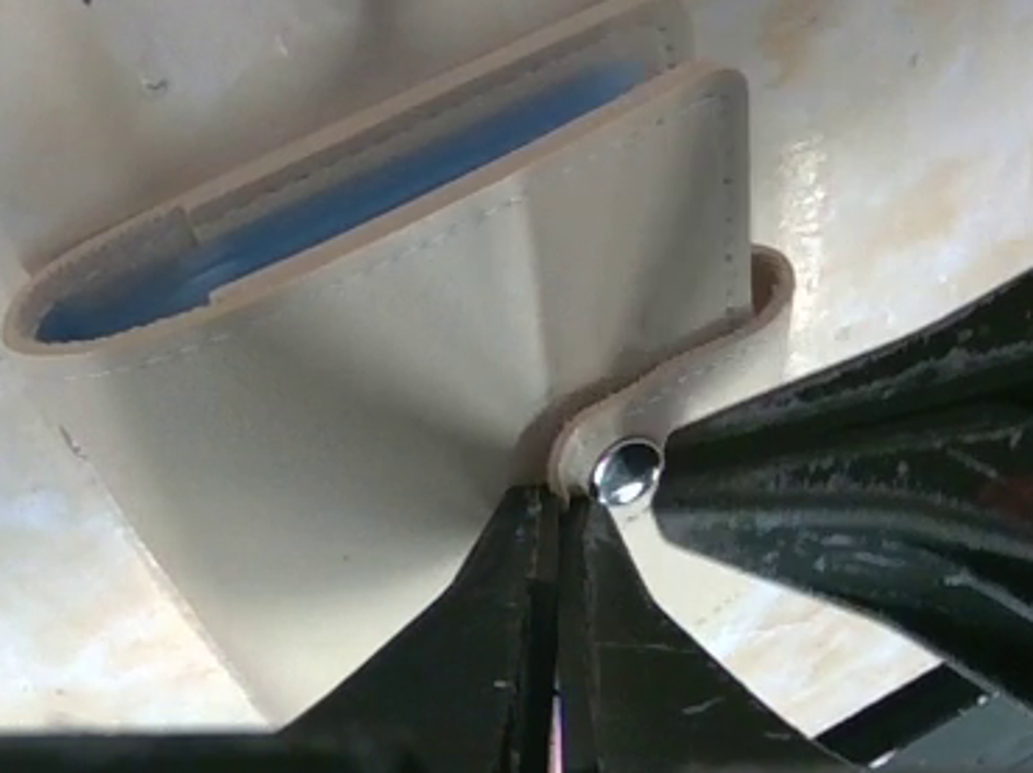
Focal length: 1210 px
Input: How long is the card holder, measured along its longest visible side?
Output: around 0.078 meters
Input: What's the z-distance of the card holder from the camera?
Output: around 0.118 meters
